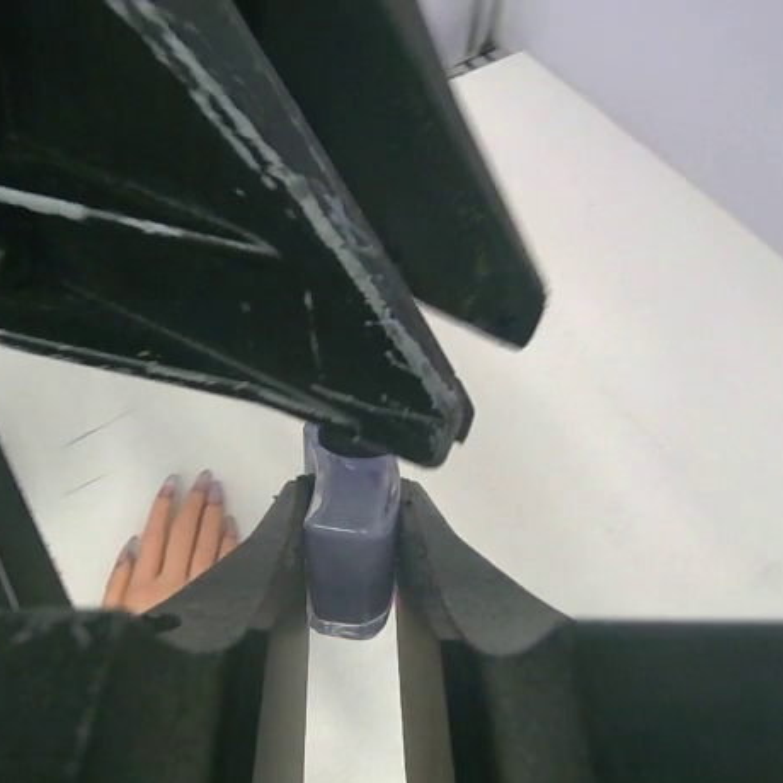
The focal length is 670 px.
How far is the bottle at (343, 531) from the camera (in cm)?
12.4
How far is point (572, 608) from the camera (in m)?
0.478
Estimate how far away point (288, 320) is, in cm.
9.8
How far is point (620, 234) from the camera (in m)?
0.655
